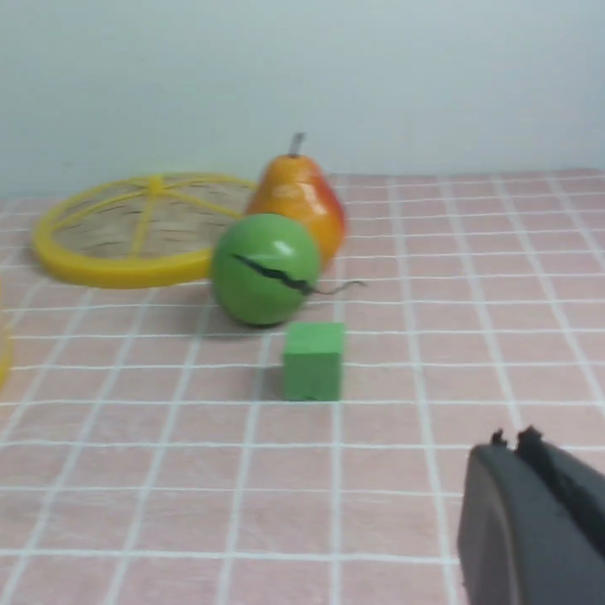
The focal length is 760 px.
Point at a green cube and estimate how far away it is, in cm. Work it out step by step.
Pixel: (313, 354)
Opposite edges: (313, 323), (313, 400)
Apparent size = 400 − 323 = 77 px
Real size ≈ 4.7 cm
Distance from the camera = focal length × real size / apparent size = 760 × 4.7 / 77 = 46.4 cm
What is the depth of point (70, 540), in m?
0.370
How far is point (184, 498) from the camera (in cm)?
38.9
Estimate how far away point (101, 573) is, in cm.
35.1
